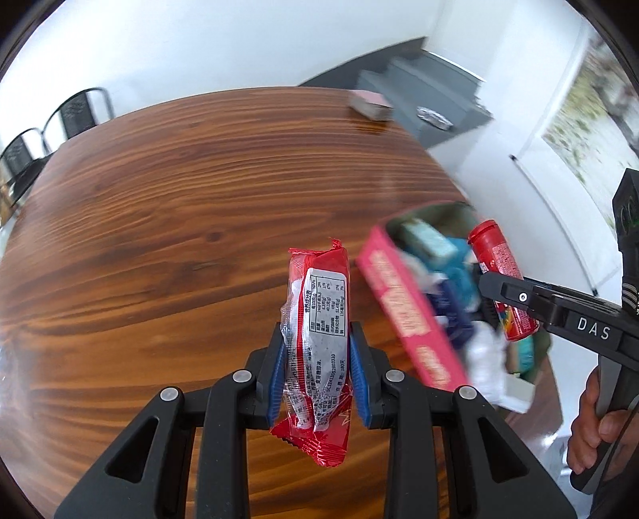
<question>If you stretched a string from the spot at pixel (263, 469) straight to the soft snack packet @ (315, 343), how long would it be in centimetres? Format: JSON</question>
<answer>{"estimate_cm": 14.9}</answer>
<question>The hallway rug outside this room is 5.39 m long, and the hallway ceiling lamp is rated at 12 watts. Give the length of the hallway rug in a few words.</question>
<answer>5.39 m long</answer>
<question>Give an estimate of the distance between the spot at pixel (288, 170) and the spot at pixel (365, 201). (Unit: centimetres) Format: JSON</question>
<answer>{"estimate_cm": 11.9}</answer>
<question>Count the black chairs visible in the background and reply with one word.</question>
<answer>Two</answer>
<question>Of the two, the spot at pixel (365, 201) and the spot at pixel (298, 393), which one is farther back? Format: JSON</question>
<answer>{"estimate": "spot at pixel (365, 201)"}</answer>
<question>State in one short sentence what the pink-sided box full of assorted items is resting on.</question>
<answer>The pink-sided box is on the wooden table.</answer>
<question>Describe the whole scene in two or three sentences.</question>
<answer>A black gripper with blue pads holds a red and white wrapped packet above a brown wooden table. To the right, a second black gripper held by a hand grasps a red cylindrical container near a pink-sided box of assorted items. Black chairs, grey steps and a bright window are in the background.</answer>
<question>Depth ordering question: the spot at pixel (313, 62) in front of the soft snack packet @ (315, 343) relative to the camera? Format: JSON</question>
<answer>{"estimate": false}</answer>
